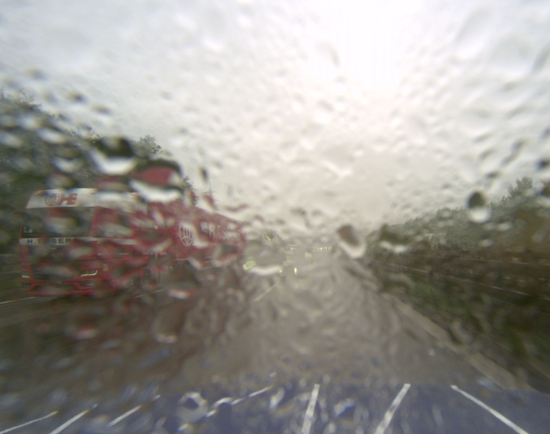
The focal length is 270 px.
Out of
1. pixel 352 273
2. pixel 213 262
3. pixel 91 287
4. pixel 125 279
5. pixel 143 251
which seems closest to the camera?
pixel 91 287

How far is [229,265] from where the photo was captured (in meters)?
19.8

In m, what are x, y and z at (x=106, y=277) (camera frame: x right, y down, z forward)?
(-5.35, 2.07, 9.53)

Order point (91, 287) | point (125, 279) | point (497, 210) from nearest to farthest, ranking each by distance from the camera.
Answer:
point (91, 287) → point (125, 279) → point (497, 210)

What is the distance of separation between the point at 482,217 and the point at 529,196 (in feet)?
31.3

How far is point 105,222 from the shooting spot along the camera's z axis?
32.9 ft

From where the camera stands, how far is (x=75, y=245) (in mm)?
9378

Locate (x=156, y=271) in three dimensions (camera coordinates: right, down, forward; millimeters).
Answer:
(-4790, 2373, 11899)

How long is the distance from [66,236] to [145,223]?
265 cm

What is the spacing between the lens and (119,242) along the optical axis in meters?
10.2

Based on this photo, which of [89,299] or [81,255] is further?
[89,299]

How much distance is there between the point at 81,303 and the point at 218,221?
31.9 feet

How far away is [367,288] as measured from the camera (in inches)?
380

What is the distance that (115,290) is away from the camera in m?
9.81

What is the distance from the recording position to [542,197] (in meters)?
32.8

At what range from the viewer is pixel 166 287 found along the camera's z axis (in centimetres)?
1196

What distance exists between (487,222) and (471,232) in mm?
3310

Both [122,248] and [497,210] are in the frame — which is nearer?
[122,248]

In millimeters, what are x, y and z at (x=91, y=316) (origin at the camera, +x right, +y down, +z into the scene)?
(-5634, 3207, 9100)

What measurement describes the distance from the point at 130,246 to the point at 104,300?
2.03 m

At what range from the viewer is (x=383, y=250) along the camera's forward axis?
12725mm

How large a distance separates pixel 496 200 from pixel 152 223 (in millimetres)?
63680

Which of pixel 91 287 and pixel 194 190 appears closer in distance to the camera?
pixel 91 287
